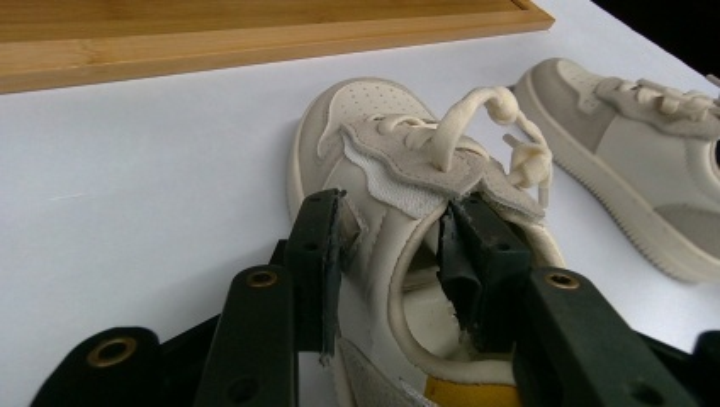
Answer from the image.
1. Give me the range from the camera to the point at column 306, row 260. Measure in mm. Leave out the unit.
75
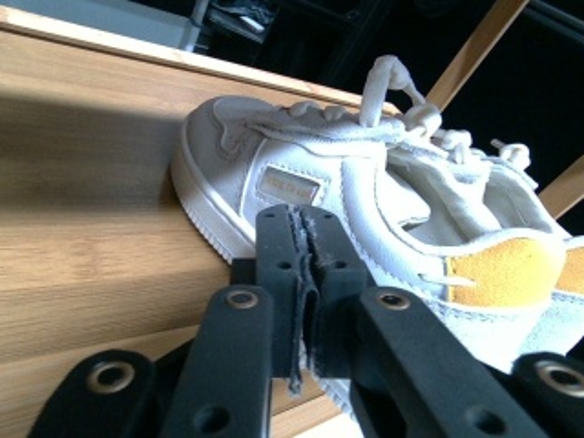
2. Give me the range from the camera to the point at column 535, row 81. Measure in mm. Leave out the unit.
1028
